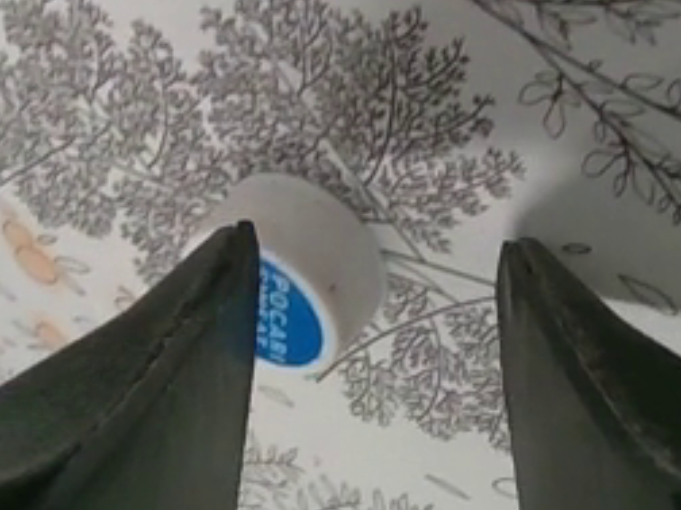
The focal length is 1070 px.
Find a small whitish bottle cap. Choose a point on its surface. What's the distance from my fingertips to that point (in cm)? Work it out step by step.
Where the fingertips would meet: pixel (376, 254), depth: about 14.9 cm
Small whitish bottle cap: pixel (320, 290), depth: about 15.7 cm
Ahead = object depth - fingertip depth = 15.7 - 14.9 = 0.8 cm
Right of the fingertips: about -0.8 cm
Down from the fingertips: about 0.6 cm
Total distance = sqrt(ahead^2 + right^2 + down^2) = sqrt(0.8^2 + (-0.8)^2 + 0.6^2) = 1.3 cm
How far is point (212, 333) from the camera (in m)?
0.108
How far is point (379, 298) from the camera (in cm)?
16.8
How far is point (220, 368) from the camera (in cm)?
11.3
